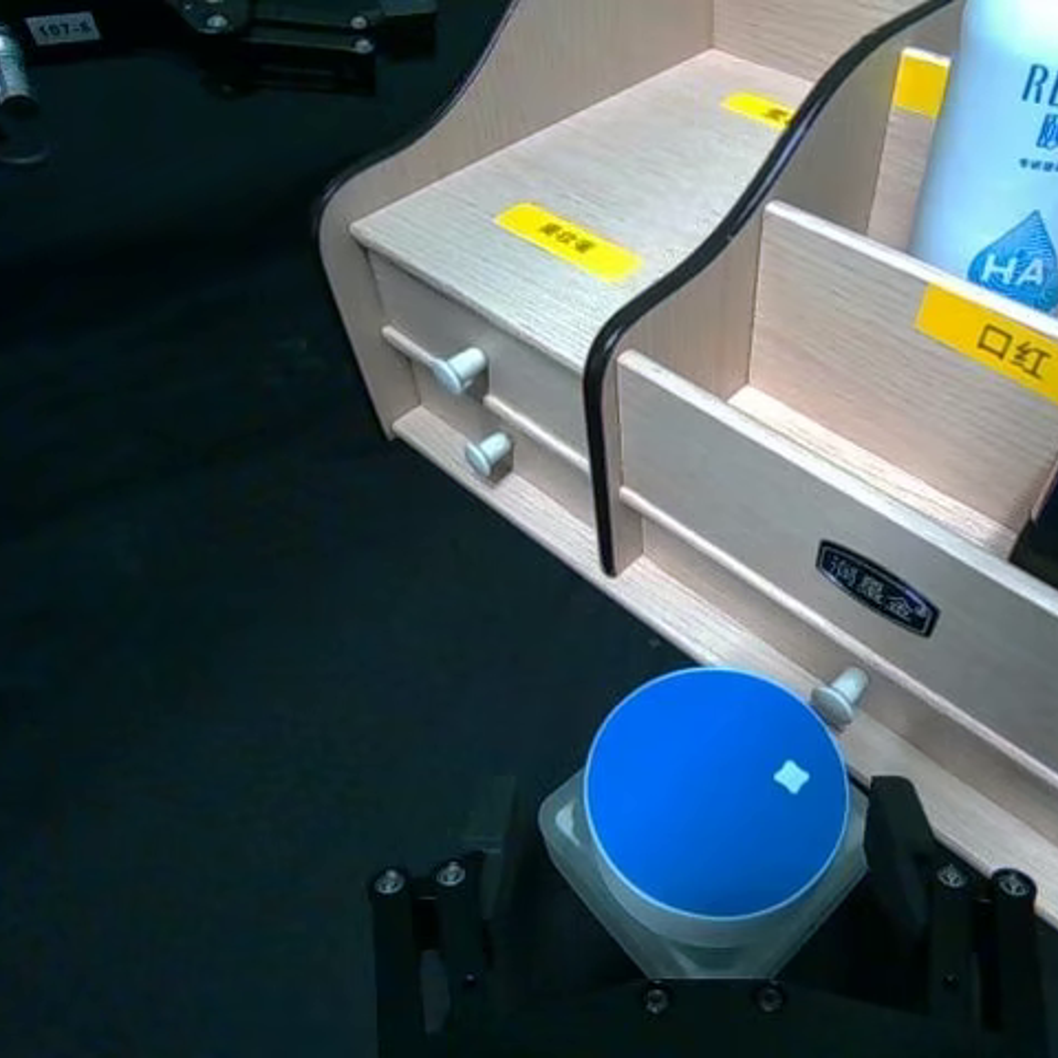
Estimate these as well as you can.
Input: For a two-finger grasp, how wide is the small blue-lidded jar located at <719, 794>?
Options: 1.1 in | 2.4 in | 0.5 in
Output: 2.4 in
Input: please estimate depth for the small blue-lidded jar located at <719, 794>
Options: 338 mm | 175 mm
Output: 175 mm
